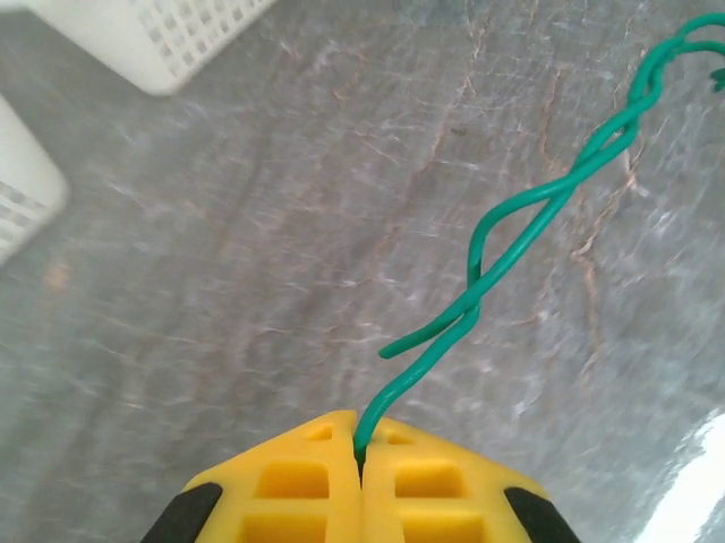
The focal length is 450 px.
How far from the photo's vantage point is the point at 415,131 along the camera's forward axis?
0.809 ft

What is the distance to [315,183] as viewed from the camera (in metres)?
0.245

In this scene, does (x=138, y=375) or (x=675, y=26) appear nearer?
(x=138, y=375)

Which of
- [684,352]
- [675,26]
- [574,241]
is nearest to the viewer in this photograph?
[684,352]

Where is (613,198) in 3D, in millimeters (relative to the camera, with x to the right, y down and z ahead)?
(125, -36, 215)

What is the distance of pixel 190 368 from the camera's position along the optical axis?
218mm

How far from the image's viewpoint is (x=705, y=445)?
173 millimetres

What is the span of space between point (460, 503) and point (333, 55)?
0.899ft

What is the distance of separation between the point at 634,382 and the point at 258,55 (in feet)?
0.910

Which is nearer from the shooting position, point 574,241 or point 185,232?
point 574,241

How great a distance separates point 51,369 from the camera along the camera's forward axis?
0.229 metres

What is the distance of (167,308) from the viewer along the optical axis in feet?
0.759

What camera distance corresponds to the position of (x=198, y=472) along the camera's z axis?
0.200m

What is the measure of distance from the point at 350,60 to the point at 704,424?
0.842 feet

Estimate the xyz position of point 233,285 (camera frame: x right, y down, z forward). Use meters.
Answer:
(-0.064, 0.007, 0.230)

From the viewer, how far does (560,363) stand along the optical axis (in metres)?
0.192

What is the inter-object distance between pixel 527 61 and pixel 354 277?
0.526ft
